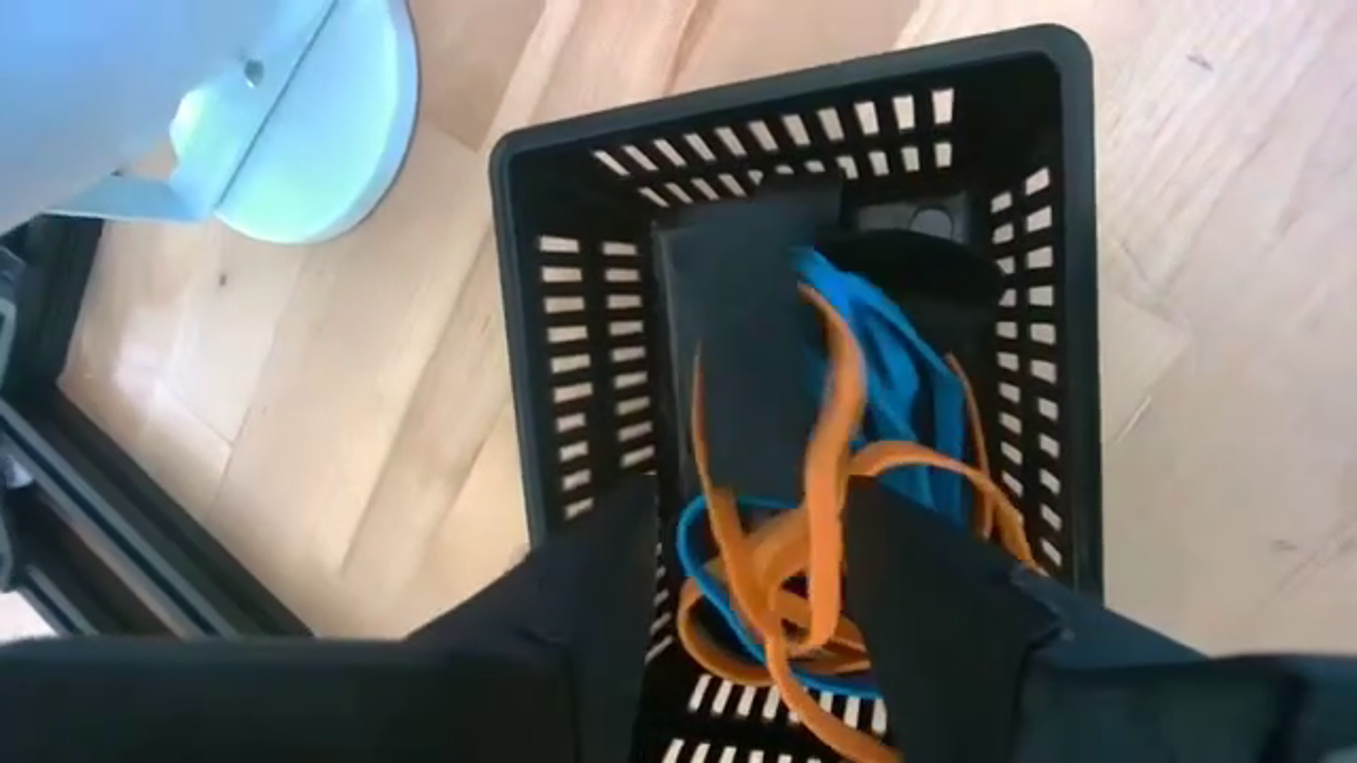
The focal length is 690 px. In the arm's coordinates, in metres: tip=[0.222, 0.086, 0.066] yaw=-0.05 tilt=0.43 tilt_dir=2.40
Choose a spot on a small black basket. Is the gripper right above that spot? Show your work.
Small black basket: at (944, 126)
Spot straight below the gripper: (778, 478)
Error right in the image ~ 0.029 m
Error up in the image ~ 0.069 m
Image right, in the arm's axes = (cos(yaw), sin(yaw)) = (cos(-0.05), sin(-0.05)) = (0.999, -0.050)
Image up, in the arm's axes = (-sin(yaw), cos(yaw)) = (0.050, 0.999)
Move = error right * image right + error up * image up = 0.029 * (0.999, -0.050) + 0.069 * (0.050, 0.999) = (0.032, 0.067) m
Target = tip + move = (0.222, 0.086) + (0.032, 0.067) = (0.254, 0.153) m
Distance to move = sqrt(0.032**2 + 0.067**2) = 0.074 m
Lined up (within 0.02 m)? 0.074 >= 0.02, so no
